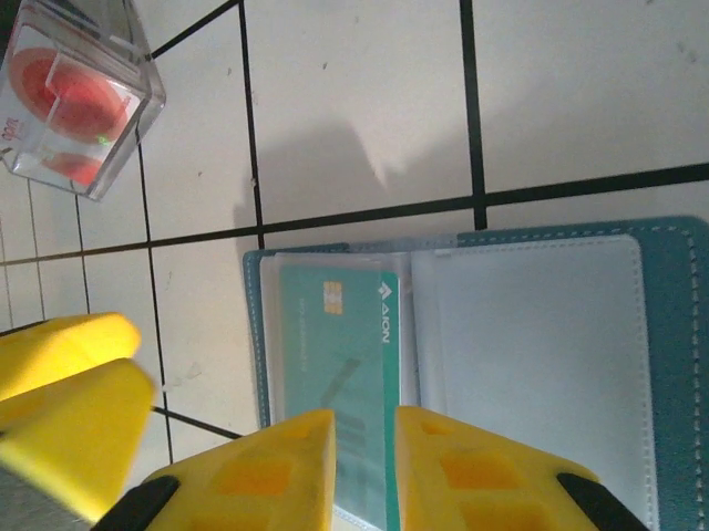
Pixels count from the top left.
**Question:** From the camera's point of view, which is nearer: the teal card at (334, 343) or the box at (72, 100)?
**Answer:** The teal card

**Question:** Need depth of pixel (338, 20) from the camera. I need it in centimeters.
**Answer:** Roughly 15.5 cm

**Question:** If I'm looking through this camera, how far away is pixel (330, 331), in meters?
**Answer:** Roughly 0.153 m

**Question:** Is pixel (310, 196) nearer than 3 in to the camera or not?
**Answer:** No

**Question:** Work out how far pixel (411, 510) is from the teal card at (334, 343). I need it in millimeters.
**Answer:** Roughly 85 mm

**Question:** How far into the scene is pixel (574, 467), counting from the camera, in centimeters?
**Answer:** Roughly 6.5 cm

